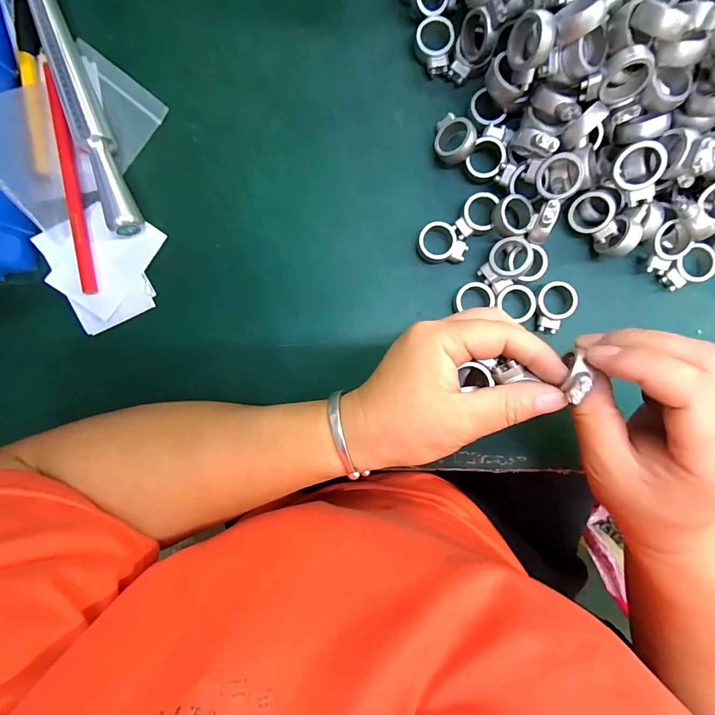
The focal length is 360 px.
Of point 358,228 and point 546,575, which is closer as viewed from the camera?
point 358,228

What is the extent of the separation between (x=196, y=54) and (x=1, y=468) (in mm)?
284

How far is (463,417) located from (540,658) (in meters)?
0.121

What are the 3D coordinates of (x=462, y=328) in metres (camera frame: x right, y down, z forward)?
(0.052, -0.014, 0.178)

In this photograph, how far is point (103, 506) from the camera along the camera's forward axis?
183mm

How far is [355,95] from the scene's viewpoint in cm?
25.1

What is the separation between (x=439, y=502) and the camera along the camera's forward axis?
32.8 centimetres

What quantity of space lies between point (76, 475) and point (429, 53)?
0.332 m

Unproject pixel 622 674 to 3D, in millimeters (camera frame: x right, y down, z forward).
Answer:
(130, 155, 176)

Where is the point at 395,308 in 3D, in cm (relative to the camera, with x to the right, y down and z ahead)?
(2.7, -3.5, 25.6)

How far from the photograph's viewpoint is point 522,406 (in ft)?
0.580

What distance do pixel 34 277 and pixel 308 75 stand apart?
0.240m

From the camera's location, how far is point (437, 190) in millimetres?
250

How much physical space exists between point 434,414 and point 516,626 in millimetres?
119

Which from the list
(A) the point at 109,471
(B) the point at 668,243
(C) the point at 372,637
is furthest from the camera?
(B) the point at 668,243

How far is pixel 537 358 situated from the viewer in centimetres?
17.7

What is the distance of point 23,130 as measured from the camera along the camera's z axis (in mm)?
238

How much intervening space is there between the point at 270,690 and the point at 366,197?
0.867ft

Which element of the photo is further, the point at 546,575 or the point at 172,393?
the point at 546,575

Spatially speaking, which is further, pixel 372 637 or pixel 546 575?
pixel 546 575

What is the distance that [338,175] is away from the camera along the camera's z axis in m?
0.253

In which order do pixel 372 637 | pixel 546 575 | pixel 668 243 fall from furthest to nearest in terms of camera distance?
pixel 546 575 > pixel 668 243 > pixel 372 637

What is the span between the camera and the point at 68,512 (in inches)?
6.38
